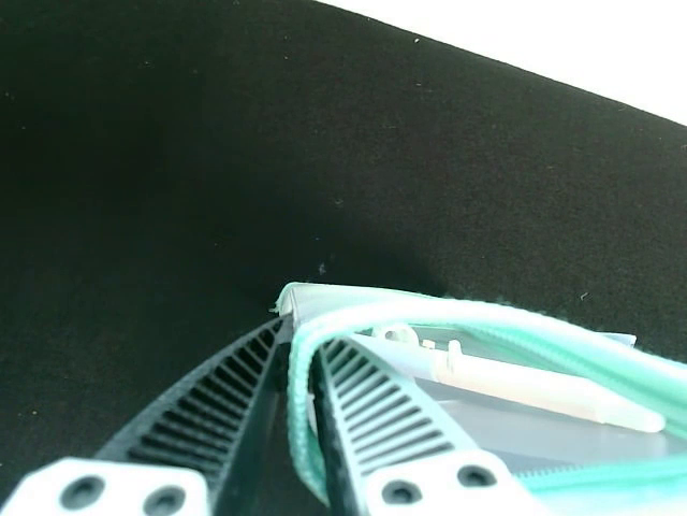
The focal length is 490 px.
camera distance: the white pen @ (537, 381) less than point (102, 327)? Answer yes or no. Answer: Yes
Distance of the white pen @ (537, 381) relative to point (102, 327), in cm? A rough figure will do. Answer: 19 centimeters
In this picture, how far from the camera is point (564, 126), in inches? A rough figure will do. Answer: 10 inches
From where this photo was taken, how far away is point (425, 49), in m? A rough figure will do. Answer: 0.25 meters
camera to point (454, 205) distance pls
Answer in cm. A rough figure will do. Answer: 25 centimeters
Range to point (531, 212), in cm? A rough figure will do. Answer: 26 centimeters
